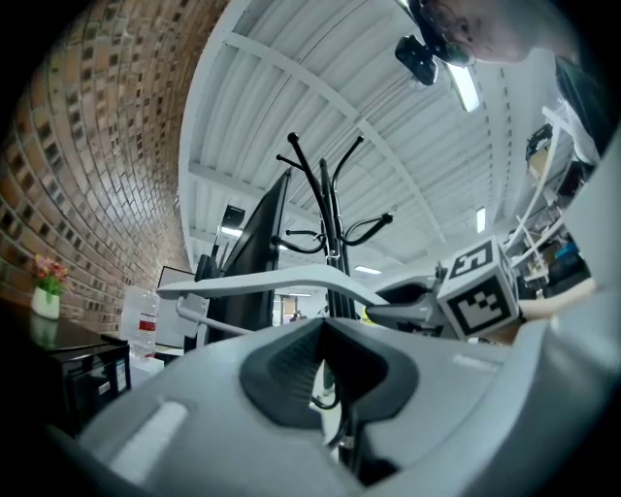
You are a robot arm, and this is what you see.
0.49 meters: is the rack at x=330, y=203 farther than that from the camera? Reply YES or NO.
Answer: NO
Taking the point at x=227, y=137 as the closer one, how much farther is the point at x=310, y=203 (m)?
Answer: 0.95 meters
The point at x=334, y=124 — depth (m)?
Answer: 1.20 meters
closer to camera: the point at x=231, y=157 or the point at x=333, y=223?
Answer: the point at x=333, y=223
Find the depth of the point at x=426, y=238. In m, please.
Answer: 3.18 meters
